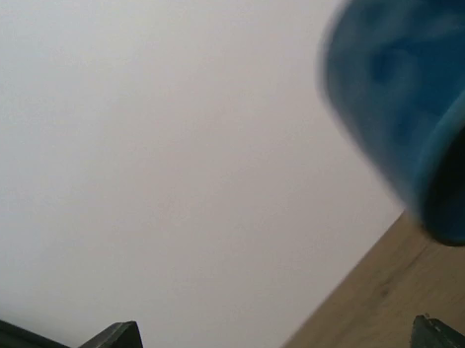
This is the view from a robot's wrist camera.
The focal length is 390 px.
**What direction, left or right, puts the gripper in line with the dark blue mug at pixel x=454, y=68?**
Relative to the end effector, the dark blue mug at pixel x=454, y=68 falls on the right.

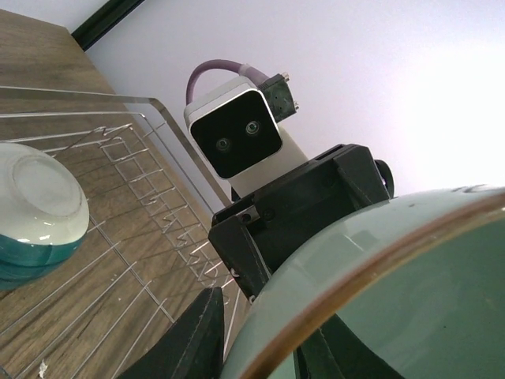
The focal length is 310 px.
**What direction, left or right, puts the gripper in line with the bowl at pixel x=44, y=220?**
Relative to the end effector, the bowl at pixel x=44, y=220 falls on the left.

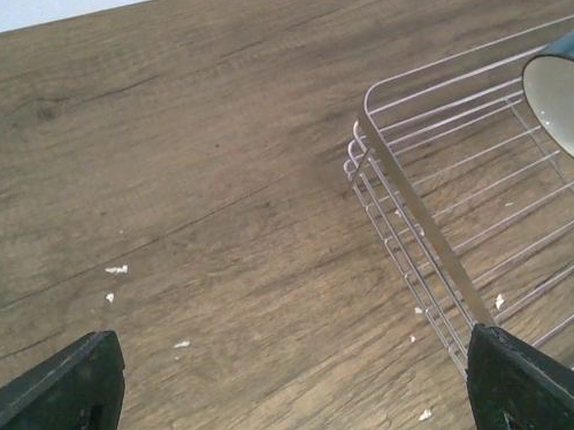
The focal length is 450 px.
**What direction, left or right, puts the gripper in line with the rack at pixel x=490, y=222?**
Relative to the end effector, the rack at pixel x=490, y=222 falls on the right.

